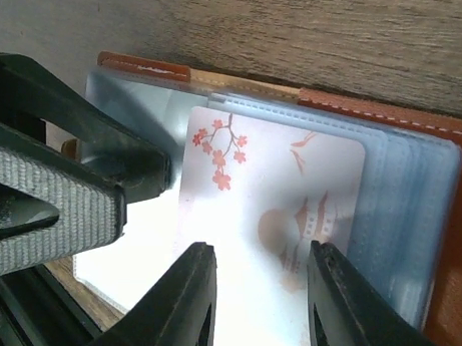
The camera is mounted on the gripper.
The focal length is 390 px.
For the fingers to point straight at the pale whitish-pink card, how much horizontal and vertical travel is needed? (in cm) 0.2 to the right, 1.2 up
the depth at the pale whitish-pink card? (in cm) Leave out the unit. 10.5
